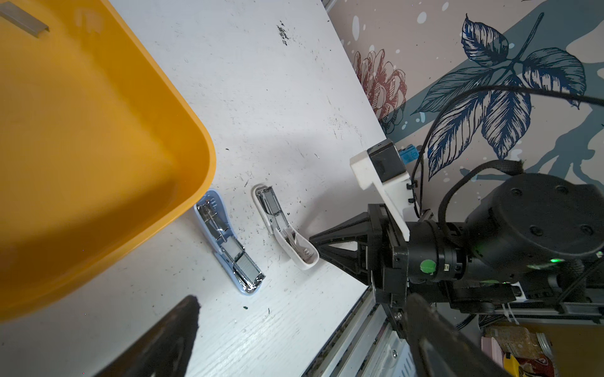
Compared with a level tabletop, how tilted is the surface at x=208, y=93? 0 degrees
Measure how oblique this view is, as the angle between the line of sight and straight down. 46 degrees
